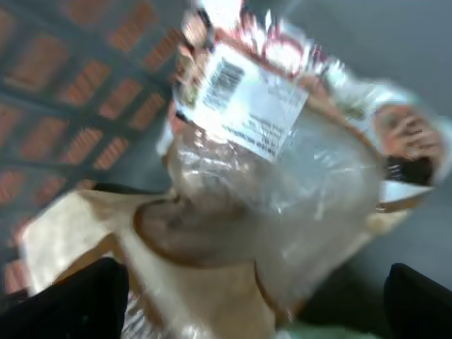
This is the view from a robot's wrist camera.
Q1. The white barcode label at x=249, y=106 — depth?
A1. The white barcode label at x=249, y=106 sits about 0.144 metres away.

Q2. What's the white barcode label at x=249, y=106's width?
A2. I'd estimate 0.046 metres.

